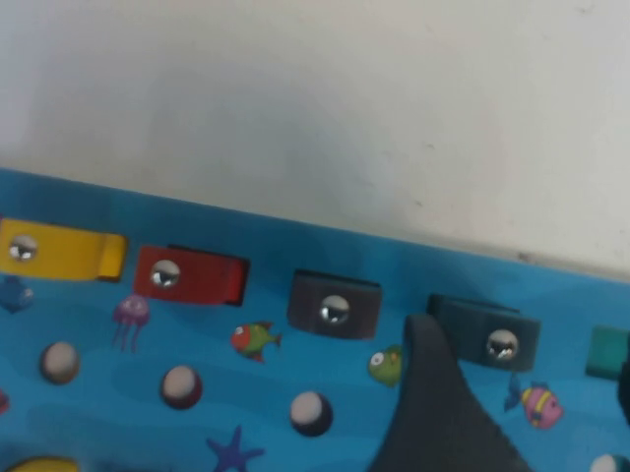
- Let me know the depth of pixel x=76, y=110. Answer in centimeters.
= 19.2
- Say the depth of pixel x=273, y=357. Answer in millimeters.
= 181
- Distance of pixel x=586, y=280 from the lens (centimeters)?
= 17.8
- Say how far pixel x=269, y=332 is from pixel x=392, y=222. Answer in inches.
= 2.0
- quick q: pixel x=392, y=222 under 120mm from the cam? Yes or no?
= No.
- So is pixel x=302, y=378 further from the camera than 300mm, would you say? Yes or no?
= No.
